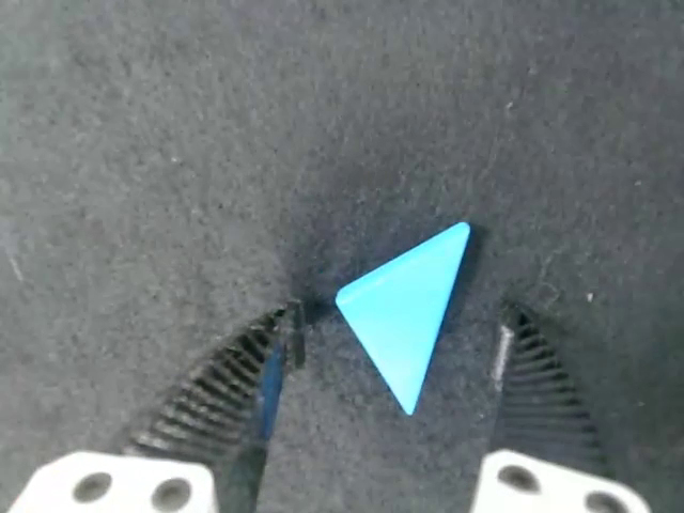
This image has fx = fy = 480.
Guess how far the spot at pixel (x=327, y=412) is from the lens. 0.127 m
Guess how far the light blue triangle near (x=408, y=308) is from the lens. 0.111 m
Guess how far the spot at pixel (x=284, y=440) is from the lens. 0.131 m
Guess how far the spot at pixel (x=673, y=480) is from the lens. 0.122 m
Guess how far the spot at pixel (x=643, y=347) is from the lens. 0.113 m
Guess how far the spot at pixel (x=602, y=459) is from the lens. 0.077 m
